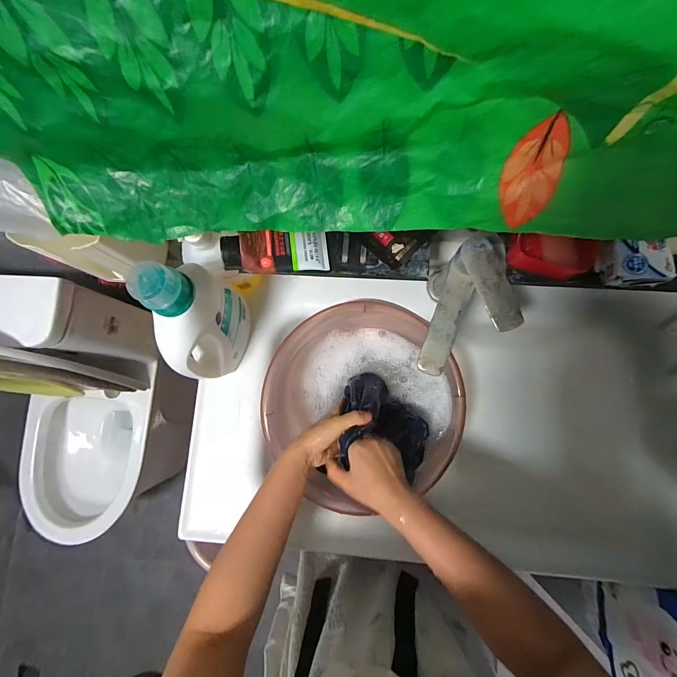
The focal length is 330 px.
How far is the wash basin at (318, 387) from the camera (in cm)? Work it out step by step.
Opposite edges: (362, 299), (362, 516)
Actual span ≈ 35.9 cm
Apparent span = 516 - 299 = 217 px
Distance from the camera = focal length · actual span / apparent span = 330 · 35.9 / 217 = 54.6 cm
